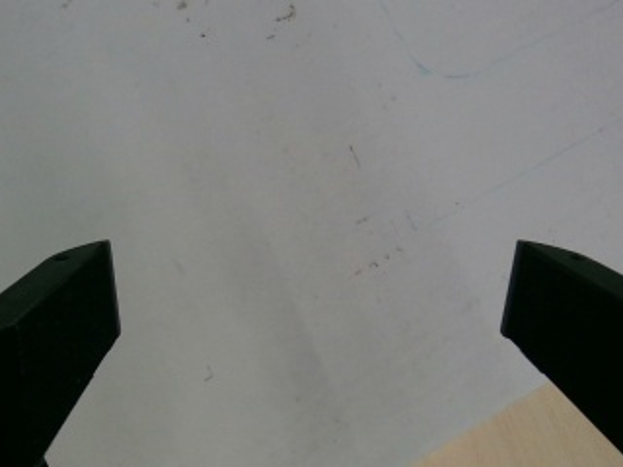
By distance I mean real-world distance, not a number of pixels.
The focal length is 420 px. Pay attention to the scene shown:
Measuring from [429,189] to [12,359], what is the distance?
24.7 centimetres

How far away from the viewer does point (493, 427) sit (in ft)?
0.882

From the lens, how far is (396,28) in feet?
0.901

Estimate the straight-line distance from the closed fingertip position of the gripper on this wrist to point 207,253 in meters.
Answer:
0.144

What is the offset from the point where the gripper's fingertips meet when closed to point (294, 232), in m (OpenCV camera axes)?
(-0.008, -0.007, 0.141)

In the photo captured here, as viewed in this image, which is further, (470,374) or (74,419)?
(470,374)

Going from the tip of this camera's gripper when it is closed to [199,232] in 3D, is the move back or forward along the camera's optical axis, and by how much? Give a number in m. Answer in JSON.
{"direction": "forward", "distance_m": 0.131}

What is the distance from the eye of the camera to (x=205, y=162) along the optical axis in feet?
0.809

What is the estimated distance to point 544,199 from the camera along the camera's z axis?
285 millimetres

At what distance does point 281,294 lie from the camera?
25.0cm

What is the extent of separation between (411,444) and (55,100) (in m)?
0.293

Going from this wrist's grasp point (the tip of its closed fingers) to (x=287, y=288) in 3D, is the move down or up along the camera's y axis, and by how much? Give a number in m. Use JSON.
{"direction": "down", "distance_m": 0.026}

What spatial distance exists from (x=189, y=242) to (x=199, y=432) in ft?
0.359

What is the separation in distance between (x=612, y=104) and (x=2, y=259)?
394 millimetres

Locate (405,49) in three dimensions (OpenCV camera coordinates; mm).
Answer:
(59, -117, 275)

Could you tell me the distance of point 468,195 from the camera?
0.905 feet

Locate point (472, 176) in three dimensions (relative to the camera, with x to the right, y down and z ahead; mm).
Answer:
(100, -36, 277)

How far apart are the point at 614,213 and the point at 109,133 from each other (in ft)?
1.058

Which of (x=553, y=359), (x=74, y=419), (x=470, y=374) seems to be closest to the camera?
(x=553, y=359)

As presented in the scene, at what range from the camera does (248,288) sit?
9.71 inches

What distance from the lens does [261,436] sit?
0.243 meters

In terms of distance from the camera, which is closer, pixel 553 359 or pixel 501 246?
pixel 553 359

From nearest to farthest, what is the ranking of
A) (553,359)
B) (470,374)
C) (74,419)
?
(553,359), (74,419), (470,374)

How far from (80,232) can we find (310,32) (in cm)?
18.4

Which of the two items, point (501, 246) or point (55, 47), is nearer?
point (55, 47)

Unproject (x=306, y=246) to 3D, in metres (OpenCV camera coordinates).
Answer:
(-0.004, 0.008, 0.255)

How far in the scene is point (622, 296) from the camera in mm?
76
